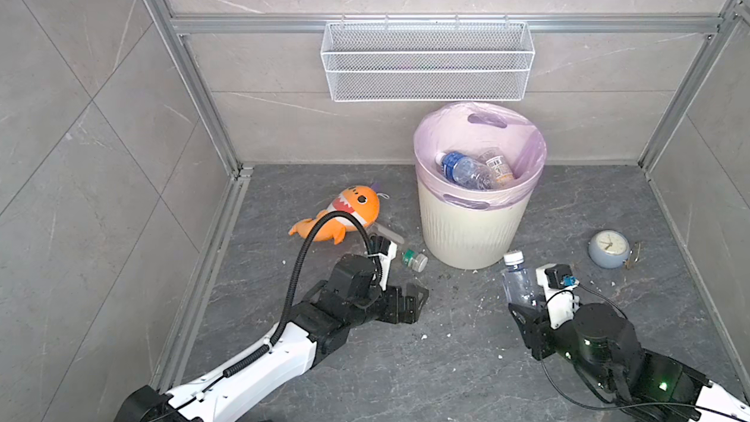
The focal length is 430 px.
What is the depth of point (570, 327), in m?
0.65
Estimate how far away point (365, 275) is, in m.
0.65
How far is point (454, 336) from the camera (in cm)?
91.7
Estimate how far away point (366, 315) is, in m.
0.70
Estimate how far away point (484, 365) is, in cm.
87.2
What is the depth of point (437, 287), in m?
0.99
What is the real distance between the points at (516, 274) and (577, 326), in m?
0.17
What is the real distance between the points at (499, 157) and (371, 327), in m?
0.47
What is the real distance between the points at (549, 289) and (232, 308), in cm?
69.7
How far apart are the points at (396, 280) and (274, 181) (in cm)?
46.3
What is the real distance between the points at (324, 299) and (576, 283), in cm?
37.1
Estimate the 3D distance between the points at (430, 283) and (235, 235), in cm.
50.5
